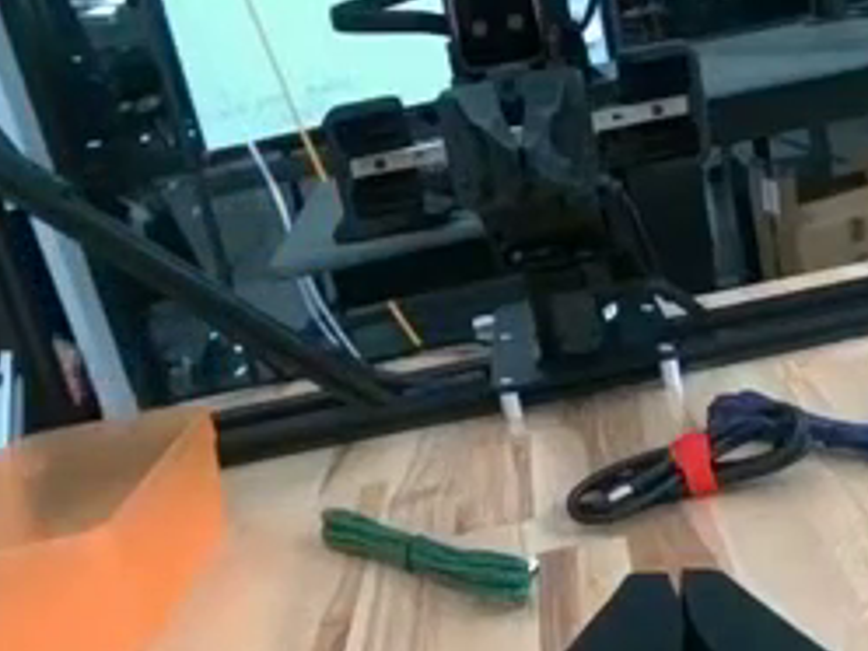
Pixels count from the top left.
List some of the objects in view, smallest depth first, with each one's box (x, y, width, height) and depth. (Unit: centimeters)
1. green cable bundle: [322, 508, 214, 98], 51.9 cm
2. black cable bundle: [567, 402, 245, 123], 58.4 cm

